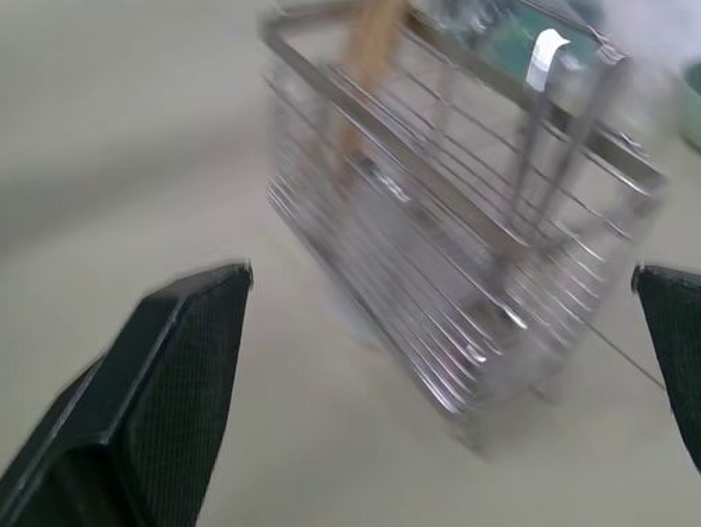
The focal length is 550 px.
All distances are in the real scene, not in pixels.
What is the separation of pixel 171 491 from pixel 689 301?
0.080 metres

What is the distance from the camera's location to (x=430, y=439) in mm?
278

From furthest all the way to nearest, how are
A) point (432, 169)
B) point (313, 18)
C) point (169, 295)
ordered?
1. point (313, 18)
2. point (432, 169)
3. point (169, 295)

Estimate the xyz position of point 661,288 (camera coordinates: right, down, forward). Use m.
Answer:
(0.053, 0.004, 0.092)

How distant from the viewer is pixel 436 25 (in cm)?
31.9

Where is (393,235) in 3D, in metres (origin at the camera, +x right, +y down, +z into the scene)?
(0.022, -0.014, 0.279)

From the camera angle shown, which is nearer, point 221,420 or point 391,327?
point 221,420

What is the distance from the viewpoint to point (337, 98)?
0.253m

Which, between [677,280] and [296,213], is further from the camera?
[296,213]

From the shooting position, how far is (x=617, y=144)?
0.781ft

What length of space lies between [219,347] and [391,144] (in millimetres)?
157

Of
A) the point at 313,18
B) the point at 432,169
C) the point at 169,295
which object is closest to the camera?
the point at 169,295

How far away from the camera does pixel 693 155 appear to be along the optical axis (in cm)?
48.7

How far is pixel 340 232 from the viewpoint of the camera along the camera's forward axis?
1.073 feet

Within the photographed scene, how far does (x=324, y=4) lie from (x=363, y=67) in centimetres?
4.1

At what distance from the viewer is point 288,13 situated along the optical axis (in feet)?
0.953

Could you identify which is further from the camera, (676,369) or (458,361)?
(458,361)

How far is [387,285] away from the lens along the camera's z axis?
0.986 ft

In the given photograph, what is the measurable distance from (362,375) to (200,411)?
0.229 meters

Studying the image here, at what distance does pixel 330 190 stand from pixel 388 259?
59mm

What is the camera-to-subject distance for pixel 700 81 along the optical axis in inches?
20.18

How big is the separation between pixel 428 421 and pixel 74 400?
24.3 cm

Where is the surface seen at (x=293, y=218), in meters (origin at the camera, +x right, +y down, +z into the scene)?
(-0.038, -0.030, 0.370)
